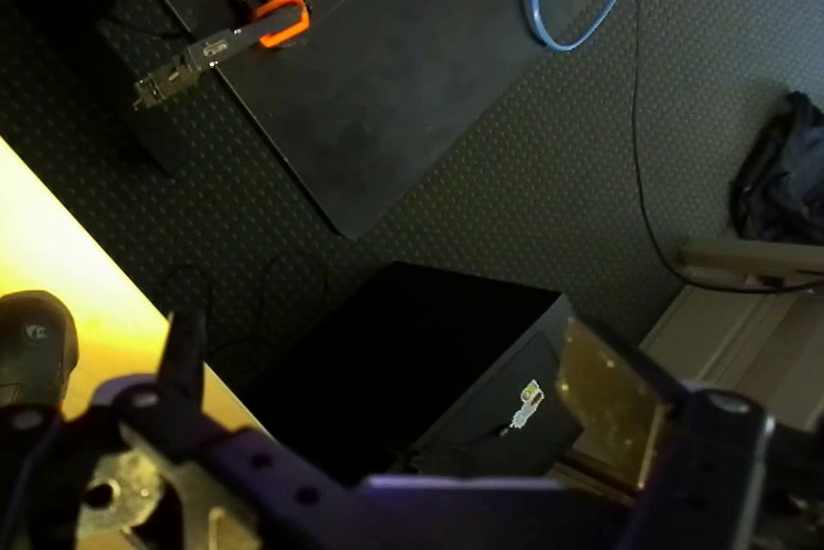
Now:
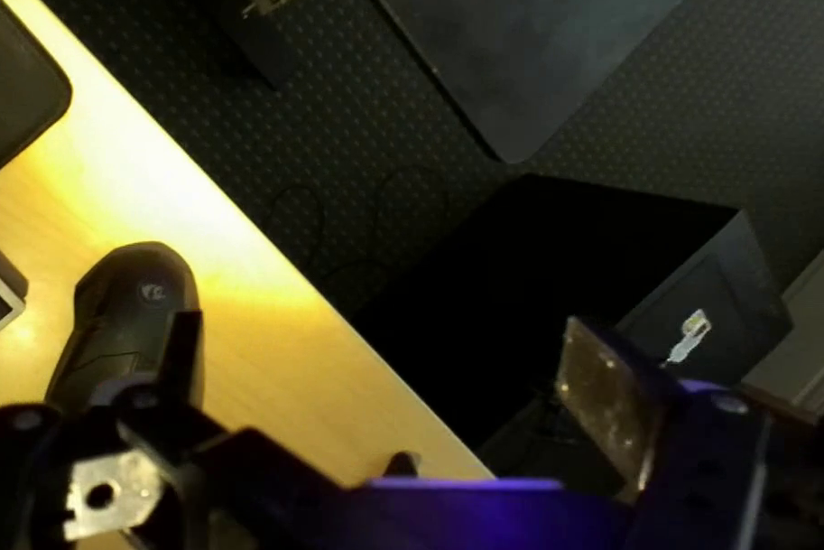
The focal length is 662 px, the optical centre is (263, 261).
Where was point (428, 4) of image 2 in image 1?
[278, 108]
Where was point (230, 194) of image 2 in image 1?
[123, 271]
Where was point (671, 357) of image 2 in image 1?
[512, 422]
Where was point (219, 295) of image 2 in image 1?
[96, 340]
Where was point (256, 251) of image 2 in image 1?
[132, 302]
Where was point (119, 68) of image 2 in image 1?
[19, 149]
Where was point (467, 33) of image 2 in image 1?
[310, 132]
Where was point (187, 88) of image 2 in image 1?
[85, 171]
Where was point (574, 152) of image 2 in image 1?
[437, 243]
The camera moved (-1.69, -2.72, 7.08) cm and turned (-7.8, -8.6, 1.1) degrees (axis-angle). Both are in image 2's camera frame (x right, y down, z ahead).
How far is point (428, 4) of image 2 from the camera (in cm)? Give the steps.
In image 1: (278, 108)
Lens distortion: small
With the camera's turn undone = (278, 108) rotated by (7.8, 8.6, -1.1) degrees = (377, 5)
Parallax in x = 377 - 428 = -51 px
Pixels from centre = 377 - 263 = 114 px
Depth = (focal length * move right - pixels from centre * move ahead) / parallax = (662 * (-1.69) - 114 * 7.08) / (-51) = (-1118.78 - 807.12) / (-51) = -1925.9 / (-51) = 37.8 cm
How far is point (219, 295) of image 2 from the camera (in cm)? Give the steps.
In image 1: (96, 340)
Lens distortion: small
With the camera's turn undone = (96, 340) rotated by (7.8, 8.6, -1.1) degrees = (200, 251)
Parallax in y = 251 - 295 = -44 px
Pixels from centre = 251 - 261 = -10 px
Depth = (focal length * move down - pixels from centre * move ahead) / parallax = (662 * (-2.72) - (-10) * 7.08) / (-44) = (-1800.64 - (-70.8)) / (-44) = -1729.84 / (-44) = 39.3 cm
